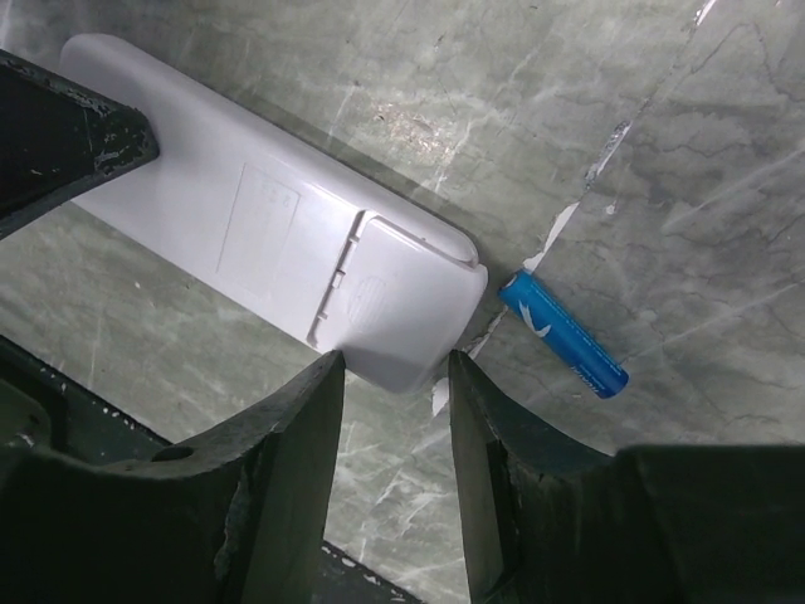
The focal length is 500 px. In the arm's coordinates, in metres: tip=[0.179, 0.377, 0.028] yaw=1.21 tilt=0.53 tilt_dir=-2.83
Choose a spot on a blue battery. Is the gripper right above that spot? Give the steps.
Blue battery: pixel (523, 295)
Going straight down, the gripper lands at: (393, 360)
Offset right in the image ≈ 0.036 m
Offset up in the image ≈ 0.025 m
Image right, in the arm's axes = (cos(yaw), sin(yaw)) = (cos(1.21), sin(1.21)) = (0.353, 0.936)
Image up, in the arm's axes = (-sin(yaw), cos(yaw)) = (-0.936, 0.353)
Move = offset right · image right + offset up · image up = 0.036 · (0.353, 0.936) + 0.025 · (-0.936, 0.353) = (-0.011, 0.043) m
Target = tip + move = (0.179, 0.377) + (-0.011, 0.043) = (0.168, 0.420) m
Length of the move = √((-0.011)² + 0.043²) = 0.044 m
Lined up (within 0.02 m)? 0.044 ≥ 0.02, so no
